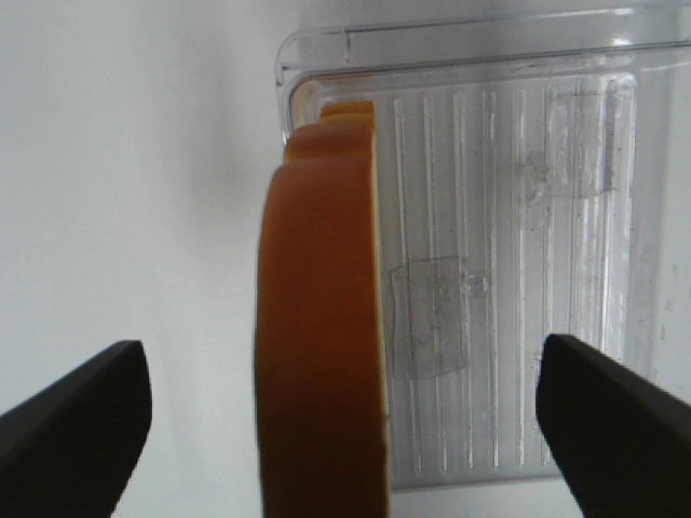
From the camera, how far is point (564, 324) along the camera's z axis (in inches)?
8.71

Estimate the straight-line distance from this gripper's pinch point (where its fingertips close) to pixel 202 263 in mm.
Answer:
108

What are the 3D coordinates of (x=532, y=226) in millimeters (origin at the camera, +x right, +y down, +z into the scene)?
(75, -4, 211)

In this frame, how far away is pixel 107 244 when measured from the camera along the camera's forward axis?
208 mm

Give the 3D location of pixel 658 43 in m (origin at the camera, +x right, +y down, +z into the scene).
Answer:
(0.115, -0.070, 0.196)

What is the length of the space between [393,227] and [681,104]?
4.59 inches

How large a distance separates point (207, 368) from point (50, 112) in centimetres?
11.5

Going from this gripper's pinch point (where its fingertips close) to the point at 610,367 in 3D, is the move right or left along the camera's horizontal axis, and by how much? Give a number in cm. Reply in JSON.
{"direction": "right", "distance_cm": 5.0}

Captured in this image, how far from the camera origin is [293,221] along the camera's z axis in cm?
8.2

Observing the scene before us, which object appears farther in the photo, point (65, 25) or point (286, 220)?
point (65, 25)

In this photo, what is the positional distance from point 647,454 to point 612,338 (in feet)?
0.502

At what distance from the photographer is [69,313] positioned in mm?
215

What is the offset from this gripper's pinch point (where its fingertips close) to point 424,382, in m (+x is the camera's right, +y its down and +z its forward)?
(0.035, 0.031, 0.106)

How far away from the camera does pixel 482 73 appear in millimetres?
196

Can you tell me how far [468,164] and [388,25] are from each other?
0.194 ft

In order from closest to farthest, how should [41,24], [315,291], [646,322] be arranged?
[315,291]
[41,24]
[646,322]

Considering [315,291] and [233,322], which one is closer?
[315,291]

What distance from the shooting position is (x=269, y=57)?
0.635 feet

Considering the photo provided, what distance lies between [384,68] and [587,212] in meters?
0.097

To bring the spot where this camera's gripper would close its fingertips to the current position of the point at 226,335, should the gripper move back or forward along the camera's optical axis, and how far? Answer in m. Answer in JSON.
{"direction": "forward", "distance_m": 0.098}

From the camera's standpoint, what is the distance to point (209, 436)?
23.0 cm

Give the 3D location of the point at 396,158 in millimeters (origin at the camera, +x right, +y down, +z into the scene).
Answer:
(20, -30, 204)

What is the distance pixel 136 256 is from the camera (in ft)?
0.688

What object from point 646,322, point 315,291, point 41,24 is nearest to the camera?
point 315,291

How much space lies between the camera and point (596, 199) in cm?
20.9

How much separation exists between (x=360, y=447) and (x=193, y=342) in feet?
0.510

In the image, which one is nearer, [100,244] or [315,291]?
[315,291]
